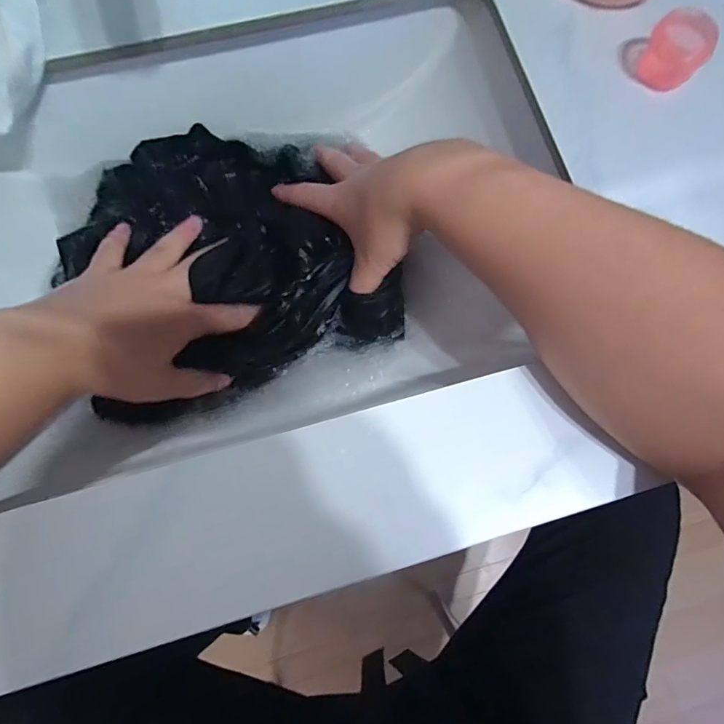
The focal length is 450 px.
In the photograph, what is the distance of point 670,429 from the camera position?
207 millimetres

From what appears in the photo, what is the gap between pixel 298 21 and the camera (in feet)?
1.267

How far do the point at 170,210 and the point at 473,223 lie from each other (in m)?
0.279

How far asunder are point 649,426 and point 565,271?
0.288 feet

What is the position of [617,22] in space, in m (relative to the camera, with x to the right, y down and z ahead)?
(0.194, -0.253, 0.352)

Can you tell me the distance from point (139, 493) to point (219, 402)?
0.109m

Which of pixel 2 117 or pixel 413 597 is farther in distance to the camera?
pixel 413 597

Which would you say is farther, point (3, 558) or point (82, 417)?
point (82, 417)

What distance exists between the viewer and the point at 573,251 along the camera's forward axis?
0.735ft

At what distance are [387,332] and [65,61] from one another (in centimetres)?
30.1

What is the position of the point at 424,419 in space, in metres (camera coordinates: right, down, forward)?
(0.038, 0.036, 0.267)

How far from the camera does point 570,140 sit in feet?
1.053

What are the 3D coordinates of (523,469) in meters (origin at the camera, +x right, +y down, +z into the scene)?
(0.095, 0.064, 0.254)

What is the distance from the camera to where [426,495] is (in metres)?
0.257

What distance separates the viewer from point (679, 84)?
1.061ft

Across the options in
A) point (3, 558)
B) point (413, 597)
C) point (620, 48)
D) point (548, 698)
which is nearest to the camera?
point (3, 558)

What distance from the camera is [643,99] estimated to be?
0.330 m

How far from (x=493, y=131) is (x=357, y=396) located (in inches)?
9.75

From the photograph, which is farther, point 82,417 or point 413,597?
point 413,597

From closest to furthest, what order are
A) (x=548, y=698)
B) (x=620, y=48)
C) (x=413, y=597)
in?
(x=620, y=48) < (x=548, y=698) < (x=413, y=597)

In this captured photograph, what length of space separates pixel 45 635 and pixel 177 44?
40.5cm

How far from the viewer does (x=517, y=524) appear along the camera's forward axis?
9.64 inches

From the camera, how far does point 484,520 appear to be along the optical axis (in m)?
0.249
